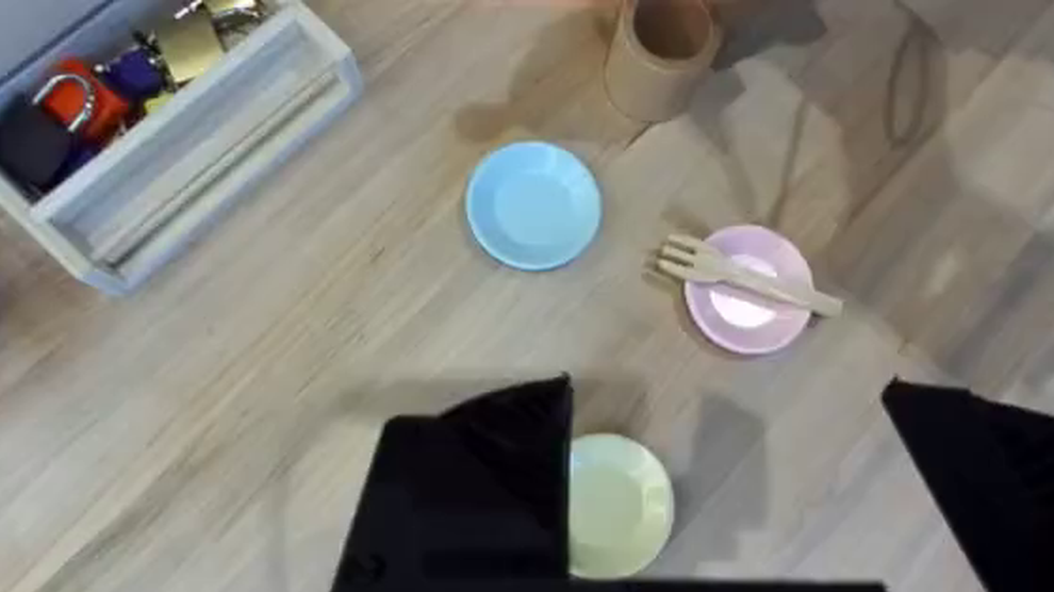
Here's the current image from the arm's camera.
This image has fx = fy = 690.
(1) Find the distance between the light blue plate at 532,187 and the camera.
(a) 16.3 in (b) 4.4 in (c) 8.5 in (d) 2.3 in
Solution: a
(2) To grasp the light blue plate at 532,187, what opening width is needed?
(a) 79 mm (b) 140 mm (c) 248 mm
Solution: a
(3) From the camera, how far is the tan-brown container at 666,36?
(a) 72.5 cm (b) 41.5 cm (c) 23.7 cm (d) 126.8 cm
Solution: b
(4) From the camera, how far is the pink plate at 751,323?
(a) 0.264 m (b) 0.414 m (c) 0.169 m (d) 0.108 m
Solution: b
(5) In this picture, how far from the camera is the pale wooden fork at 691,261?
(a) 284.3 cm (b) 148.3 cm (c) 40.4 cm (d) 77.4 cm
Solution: c
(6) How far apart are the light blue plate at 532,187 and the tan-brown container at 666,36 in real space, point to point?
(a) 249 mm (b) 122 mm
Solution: b
